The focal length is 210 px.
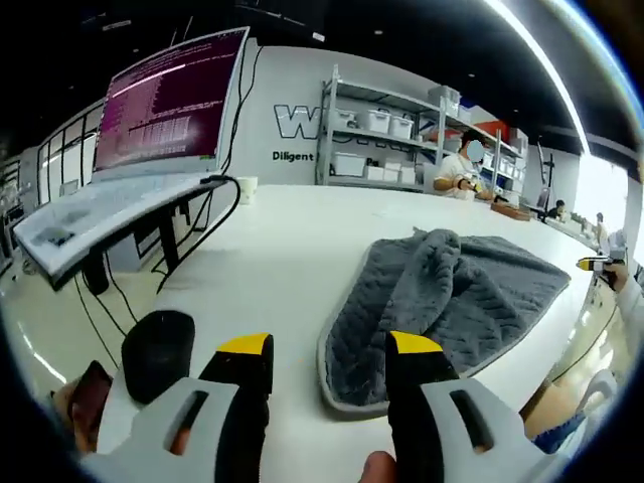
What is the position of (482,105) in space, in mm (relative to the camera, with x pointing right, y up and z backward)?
(3256, 2852, -2824)

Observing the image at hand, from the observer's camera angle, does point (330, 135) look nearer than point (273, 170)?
Yes

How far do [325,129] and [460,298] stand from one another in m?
2.655

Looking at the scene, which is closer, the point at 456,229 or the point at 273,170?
the point at 456,229

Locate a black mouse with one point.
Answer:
[156,352]

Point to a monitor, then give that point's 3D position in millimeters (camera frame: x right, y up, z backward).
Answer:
[171,101], at (-234, 213, -204)

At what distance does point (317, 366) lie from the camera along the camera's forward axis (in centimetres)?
15.1

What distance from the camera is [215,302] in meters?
0.216

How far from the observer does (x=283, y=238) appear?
40.6cm

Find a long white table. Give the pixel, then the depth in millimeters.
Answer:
(292, 252), 358 millimeters

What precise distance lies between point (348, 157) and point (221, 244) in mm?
2315

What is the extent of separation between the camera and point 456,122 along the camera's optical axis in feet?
7.796

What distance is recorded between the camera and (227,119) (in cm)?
206.0

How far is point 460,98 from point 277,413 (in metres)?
4.800

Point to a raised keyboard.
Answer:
(101, 216)

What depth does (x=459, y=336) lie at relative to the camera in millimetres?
175

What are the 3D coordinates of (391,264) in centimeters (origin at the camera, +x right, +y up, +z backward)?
(9.8, -3.3, -30.7)

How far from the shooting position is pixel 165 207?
0.161m

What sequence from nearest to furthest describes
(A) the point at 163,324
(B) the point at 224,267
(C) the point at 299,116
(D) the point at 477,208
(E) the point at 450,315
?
(A) the point at 163,324 < (E) the point at 450,315 < (B) the point at 224,267 < (D) the point at 477,208 < (C) the point at 299,116

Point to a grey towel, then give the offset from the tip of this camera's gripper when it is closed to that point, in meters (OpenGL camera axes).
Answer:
(443, 302), offset (0.125, -0.013, -0.069)

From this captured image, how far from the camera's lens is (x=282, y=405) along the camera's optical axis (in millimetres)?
118

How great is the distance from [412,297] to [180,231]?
109.92 inches
